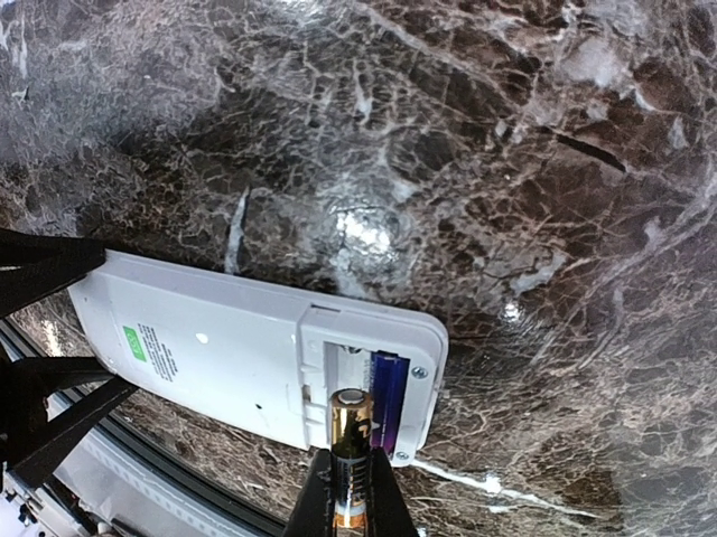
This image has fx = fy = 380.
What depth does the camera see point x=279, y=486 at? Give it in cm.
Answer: 16.9 cm
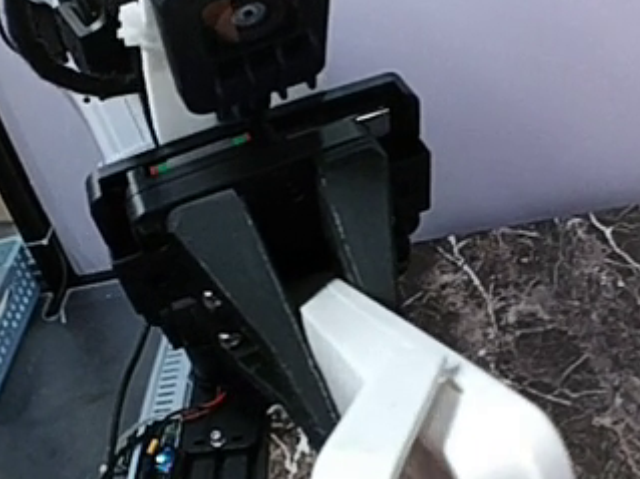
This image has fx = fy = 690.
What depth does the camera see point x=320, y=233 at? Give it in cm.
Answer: 19.3 cm
